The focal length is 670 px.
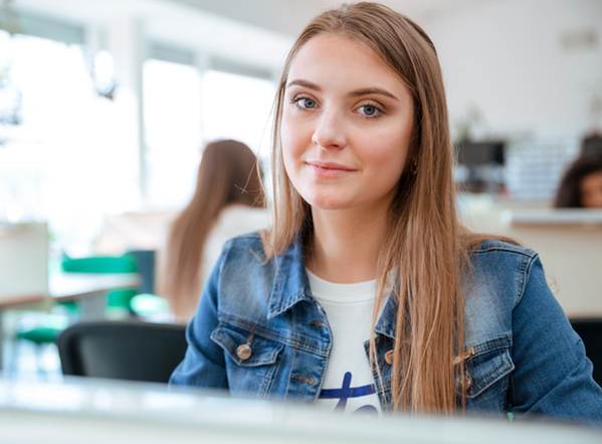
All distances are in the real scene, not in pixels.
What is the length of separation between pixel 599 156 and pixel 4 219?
10.1 ft

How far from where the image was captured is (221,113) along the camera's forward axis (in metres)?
8.10

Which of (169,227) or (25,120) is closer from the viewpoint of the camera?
(169,227)

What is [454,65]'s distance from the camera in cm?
941

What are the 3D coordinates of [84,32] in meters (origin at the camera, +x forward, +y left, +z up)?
(6.55, 2.12, 1.85)

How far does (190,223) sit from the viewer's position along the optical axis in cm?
241

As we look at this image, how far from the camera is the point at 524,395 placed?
3.19 feet

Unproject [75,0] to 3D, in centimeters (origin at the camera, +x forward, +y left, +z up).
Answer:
(582, 196, 193)

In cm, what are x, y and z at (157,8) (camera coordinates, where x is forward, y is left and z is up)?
(619, 133, 197)

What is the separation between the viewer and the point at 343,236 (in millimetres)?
1140

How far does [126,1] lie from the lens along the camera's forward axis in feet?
19.5

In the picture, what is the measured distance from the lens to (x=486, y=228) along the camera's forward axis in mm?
2433

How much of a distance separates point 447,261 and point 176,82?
6758mm

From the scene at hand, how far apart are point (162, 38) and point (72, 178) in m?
1.87

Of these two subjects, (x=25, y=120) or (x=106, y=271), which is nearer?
(x=106, y=271)

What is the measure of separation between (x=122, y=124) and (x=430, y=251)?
5.85m

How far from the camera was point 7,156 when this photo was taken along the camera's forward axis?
224 inches

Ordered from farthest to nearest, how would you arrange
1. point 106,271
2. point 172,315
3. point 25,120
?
point 25,120, point 106,271, point 172,315

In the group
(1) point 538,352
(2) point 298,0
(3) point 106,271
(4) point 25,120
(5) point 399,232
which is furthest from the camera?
(2) point 298,0

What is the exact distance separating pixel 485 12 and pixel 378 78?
8.85m

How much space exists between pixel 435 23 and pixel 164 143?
4559 millimetres

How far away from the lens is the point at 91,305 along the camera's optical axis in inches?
129
